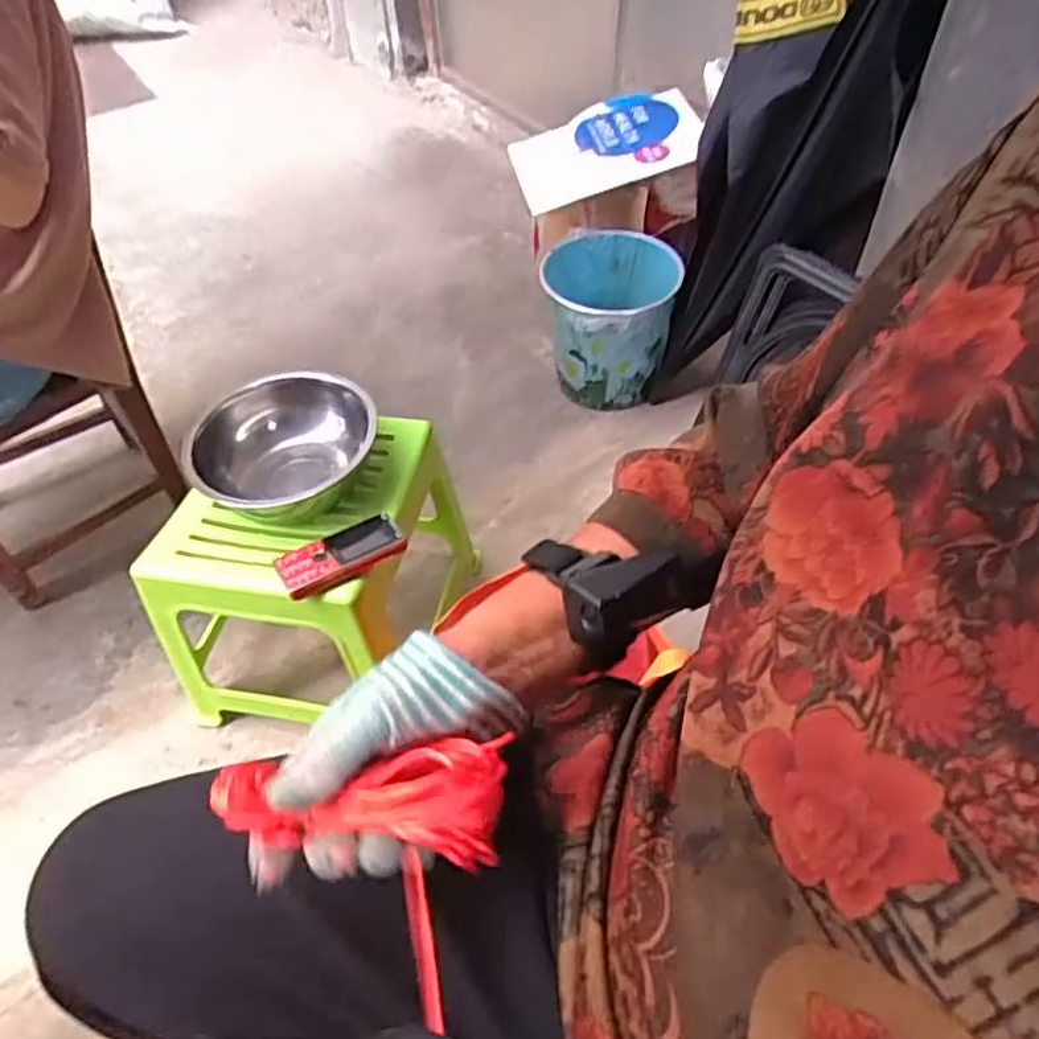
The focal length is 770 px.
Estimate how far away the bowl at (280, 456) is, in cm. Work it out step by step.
Endpoints: (183, 446), (372, 446)
Physical size ≈ 21.0 cm
Size in pixels = 372 - 183 = 189 px
Depth = focal length · physical size / size in pixels = 770 · 21.0 / 189 = 85.6 cm
